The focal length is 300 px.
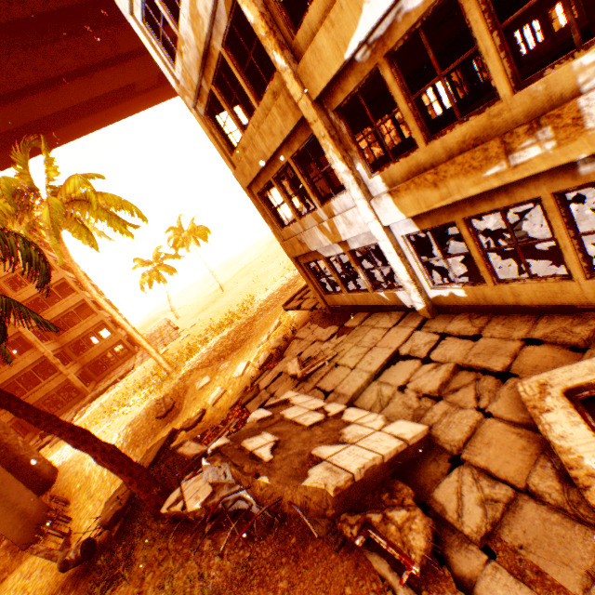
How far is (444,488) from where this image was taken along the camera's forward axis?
395cm

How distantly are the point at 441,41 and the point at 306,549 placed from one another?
580 inches

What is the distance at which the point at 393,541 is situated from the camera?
3.56 metres

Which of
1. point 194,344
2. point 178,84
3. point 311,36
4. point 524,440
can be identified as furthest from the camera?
point 194,344

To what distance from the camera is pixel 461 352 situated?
596 cm

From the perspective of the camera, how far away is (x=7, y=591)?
11.2m

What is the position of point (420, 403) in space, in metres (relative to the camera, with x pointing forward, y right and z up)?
(5.46, 2.26, -1.95)

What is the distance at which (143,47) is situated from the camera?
17594 mm

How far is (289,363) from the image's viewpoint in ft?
32.5

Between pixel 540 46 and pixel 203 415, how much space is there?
30203mm

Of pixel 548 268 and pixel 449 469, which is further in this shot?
pixel 548 268

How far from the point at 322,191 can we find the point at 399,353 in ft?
54.5

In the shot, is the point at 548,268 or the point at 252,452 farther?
the point at 548,268

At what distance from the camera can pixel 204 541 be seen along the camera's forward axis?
5121 mm

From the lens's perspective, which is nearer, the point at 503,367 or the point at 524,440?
the point at 524,440

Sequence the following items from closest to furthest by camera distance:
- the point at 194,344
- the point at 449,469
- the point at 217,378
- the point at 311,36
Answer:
the point at 449,469 → the point at 311,36 → the point at 217,378 → the point at 194,344

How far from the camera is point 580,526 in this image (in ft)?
9.87

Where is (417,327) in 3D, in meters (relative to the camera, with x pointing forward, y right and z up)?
(7.52, 3.04, -0.76)

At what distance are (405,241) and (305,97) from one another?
375cm

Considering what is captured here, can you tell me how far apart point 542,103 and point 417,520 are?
5405mm

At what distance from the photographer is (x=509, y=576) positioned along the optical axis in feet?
9.79

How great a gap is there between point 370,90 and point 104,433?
71.3 feet

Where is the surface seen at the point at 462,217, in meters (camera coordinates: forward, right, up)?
(5.47, 3.03, 1.48)
